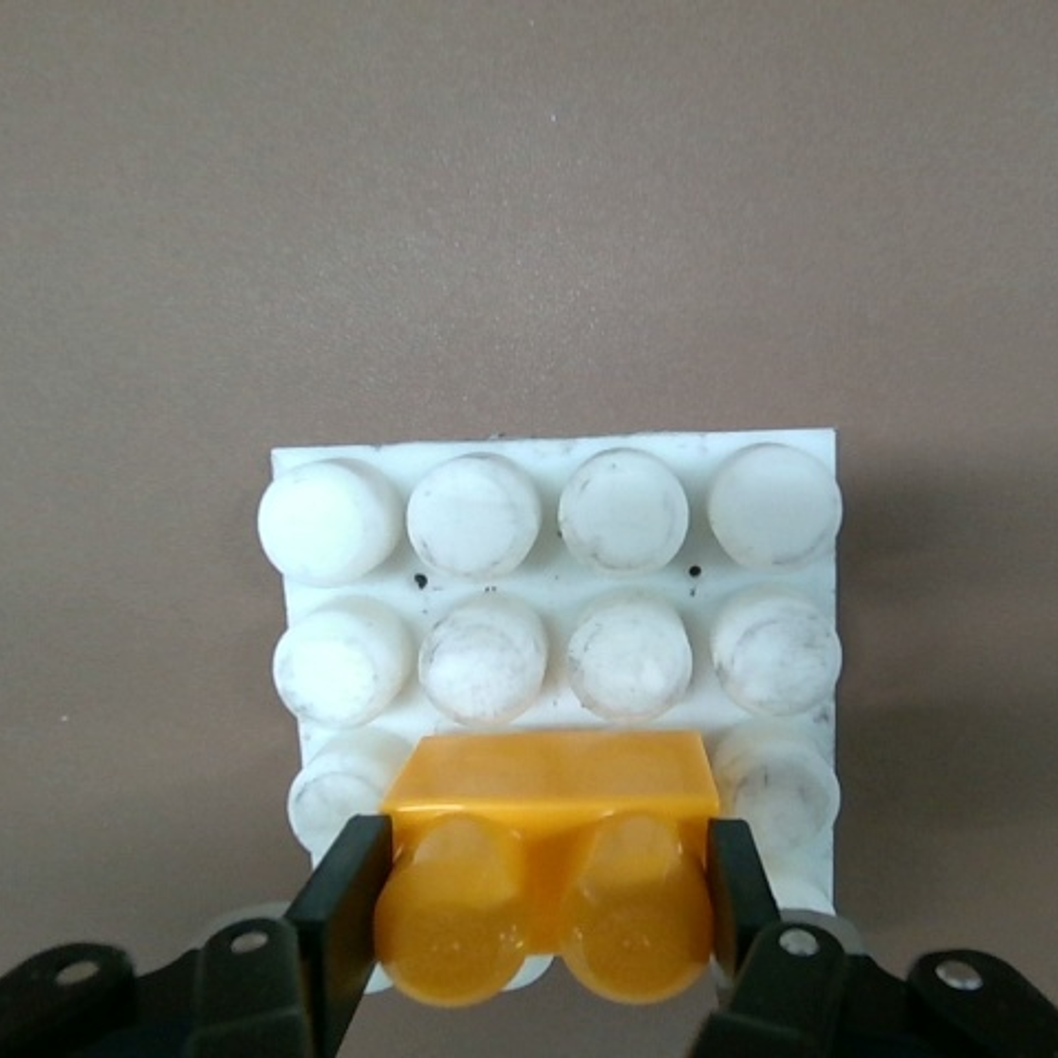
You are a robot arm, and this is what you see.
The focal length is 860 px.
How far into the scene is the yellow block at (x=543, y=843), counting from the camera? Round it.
The camera is 15 centimeters from the yellow block at (x=543, y=843).
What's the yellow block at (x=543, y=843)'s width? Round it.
It's about 5 centimeters across.
